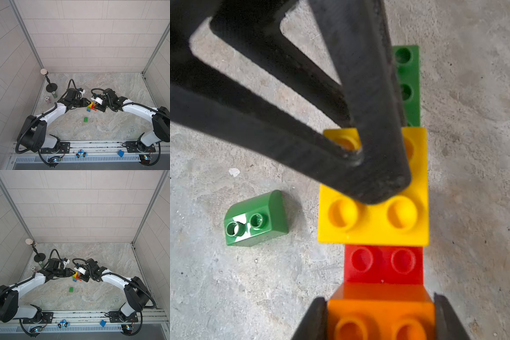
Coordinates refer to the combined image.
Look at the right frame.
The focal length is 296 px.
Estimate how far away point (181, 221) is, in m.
0.23
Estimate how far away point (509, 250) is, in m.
0.21
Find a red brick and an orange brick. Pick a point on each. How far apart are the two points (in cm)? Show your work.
Red brick: at (382, 265), depth ≈ 9.3 cm
Orange brick: at (379, 337), depth ≈ 7.8 cm
Gap in the image plane ≈ 1.2 cm
Depth gap = 9.3 − 7.8 = 1.5 cm
Distance = √(gap in the image plane² + depth gap²) = √(1.2² + 1.5²) = 1.9 cm
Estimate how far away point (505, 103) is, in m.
0.24
